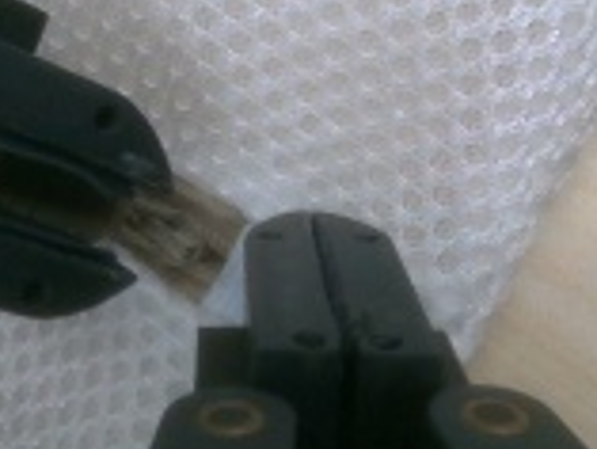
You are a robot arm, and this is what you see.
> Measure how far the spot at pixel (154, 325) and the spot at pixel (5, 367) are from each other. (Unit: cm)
2.2 centimeters
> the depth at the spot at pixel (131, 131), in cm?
9.1 centimeters
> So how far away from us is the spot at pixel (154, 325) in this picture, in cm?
10.8 centimeters
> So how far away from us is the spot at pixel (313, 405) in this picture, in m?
0.063 meters
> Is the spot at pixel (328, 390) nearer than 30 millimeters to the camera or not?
No
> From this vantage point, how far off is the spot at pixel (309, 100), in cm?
10.9 centimeters
